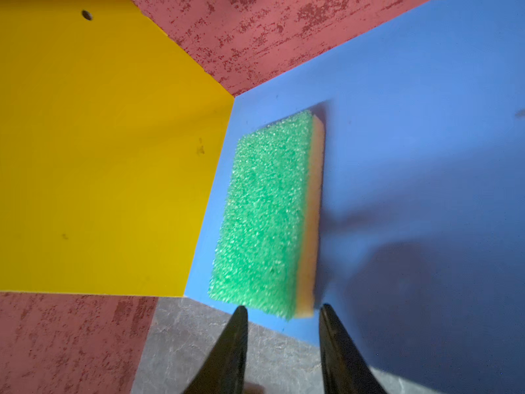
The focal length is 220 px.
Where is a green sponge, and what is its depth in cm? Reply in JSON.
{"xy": [268, 218], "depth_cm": 13.7}
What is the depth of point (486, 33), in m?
0.116
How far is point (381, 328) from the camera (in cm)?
10.0
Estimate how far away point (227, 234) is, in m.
0.152
